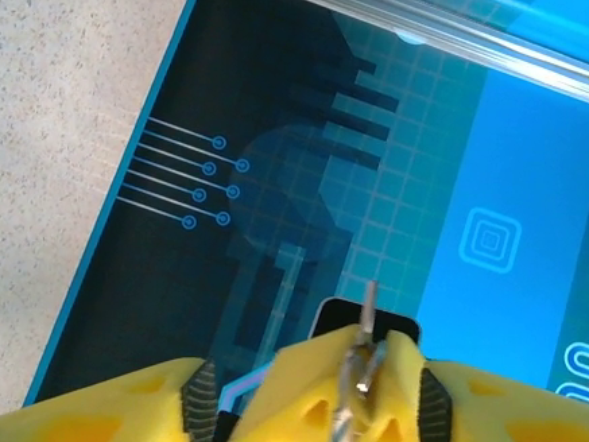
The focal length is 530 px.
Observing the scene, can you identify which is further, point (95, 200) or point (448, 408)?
point (95, 200)

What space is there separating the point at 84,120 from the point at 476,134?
507mm

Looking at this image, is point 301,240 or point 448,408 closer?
point 448,408

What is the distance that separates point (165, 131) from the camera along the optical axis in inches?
27.15

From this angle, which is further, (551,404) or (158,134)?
(158,134)

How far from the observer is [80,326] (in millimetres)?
656

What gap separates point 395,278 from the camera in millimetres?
691

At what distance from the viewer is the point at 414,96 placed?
0.718 m

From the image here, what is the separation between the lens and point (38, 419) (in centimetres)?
7.1

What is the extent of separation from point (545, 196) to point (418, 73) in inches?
9.62

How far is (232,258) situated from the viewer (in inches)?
26.77

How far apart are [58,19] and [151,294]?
383 mm

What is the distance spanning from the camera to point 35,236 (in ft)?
1.497

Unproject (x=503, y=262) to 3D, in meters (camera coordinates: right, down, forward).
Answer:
(0.281, 0.055, 0.702)

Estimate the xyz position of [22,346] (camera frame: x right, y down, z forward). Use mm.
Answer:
(-263, 121, 517)

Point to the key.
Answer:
[371,302]

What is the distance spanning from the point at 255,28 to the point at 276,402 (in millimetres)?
674

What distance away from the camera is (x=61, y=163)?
1.493ft
